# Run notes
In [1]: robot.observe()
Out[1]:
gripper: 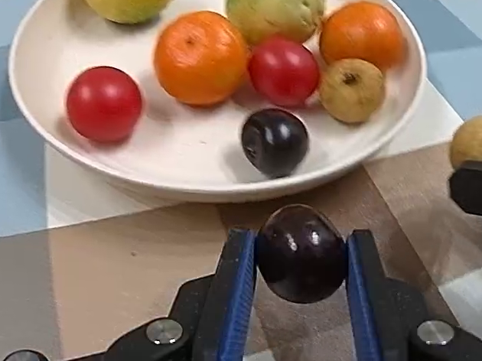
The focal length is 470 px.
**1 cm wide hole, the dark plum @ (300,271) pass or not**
nope

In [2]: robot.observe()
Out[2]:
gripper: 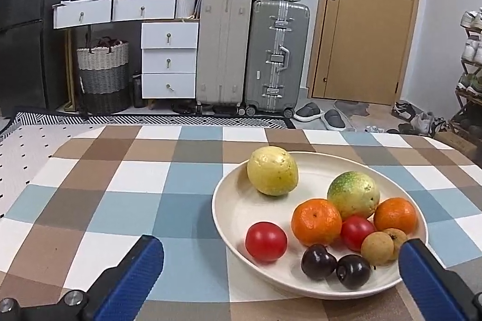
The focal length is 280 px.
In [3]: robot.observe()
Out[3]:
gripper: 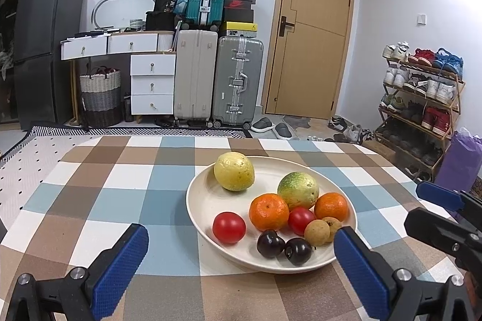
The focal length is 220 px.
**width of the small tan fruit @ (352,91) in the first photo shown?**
2.9 cm

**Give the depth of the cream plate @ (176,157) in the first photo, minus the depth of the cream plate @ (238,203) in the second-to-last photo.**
-8.1 cm

